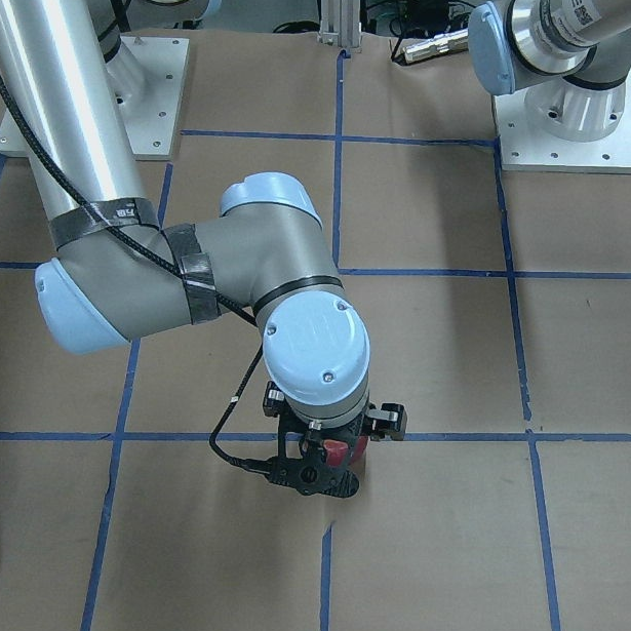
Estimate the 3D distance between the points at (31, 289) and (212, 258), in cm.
51.7
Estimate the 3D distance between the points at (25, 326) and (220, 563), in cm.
40.2
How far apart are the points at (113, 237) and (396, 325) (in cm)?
46.4
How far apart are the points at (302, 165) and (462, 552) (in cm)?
59.2
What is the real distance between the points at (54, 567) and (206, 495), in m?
0.172
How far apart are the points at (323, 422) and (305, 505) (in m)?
0.221
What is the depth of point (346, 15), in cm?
114.7
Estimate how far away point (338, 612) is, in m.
0.754
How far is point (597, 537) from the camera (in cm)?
80.7
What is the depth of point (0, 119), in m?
1.078
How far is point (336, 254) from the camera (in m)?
0.985
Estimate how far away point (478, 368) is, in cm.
90.6
